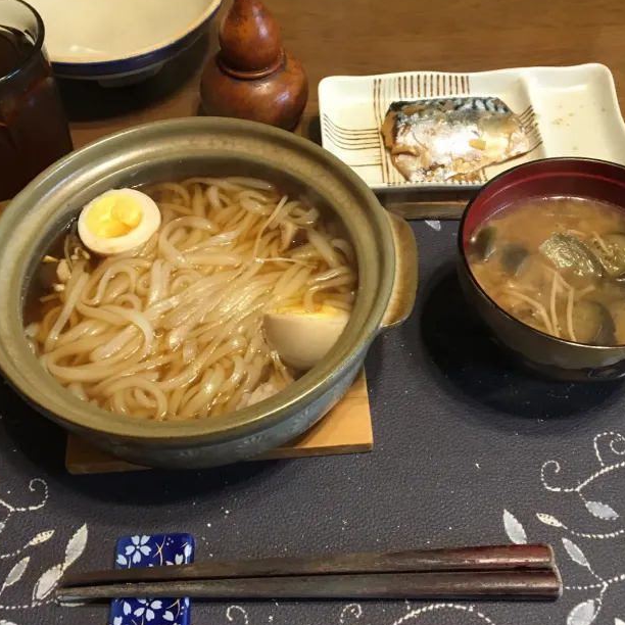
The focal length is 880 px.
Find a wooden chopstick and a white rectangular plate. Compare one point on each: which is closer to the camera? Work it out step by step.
Wooden chopstick: at (337, 585), depth ≈ 39.4 cm
White rectangular plate: at (526, 91), depth ≈ 58.1 cm
Comparison: 39.4 < 58.1
Closer: wooden chopstick
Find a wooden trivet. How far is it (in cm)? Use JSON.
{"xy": [314, 441], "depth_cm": 43.4}
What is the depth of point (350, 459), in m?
0.441
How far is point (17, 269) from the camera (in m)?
0.424
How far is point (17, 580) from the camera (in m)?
0.406
